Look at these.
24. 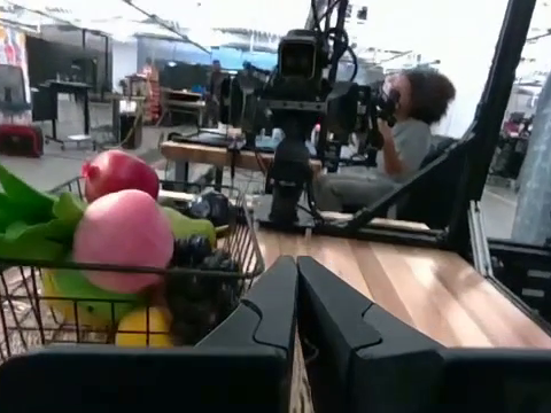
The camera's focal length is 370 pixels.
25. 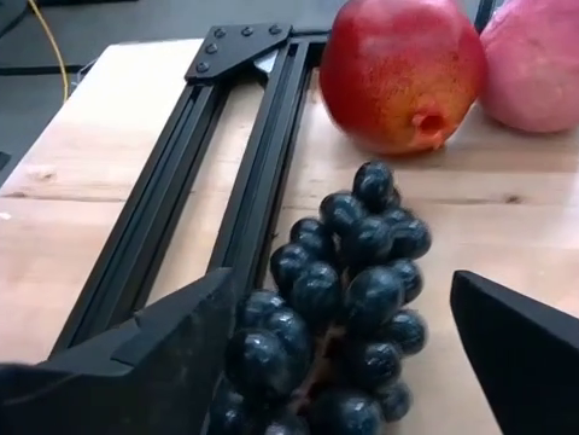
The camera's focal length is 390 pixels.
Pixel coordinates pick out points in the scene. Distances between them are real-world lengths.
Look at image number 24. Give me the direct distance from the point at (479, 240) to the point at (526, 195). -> That's roughly 7.5 feet.
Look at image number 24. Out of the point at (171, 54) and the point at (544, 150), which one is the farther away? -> Probably the point at (171, 54).
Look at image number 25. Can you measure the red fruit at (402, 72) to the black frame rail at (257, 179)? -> My estimate is 0.3 feet.
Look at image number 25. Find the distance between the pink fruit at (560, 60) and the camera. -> Maybe 0.5 feet.
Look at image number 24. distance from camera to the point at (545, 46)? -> Maybe 12.2 feet.
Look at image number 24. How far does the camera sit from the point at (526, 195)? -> 8.4 feet.
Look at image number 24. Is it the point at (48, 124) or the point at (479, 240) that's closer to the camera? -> That's the point at (479, 240).
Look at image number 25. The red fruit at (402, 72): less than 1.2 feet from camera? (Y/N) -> Y
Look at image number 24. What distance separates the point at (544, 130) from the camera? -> Close to 8.2 feet.
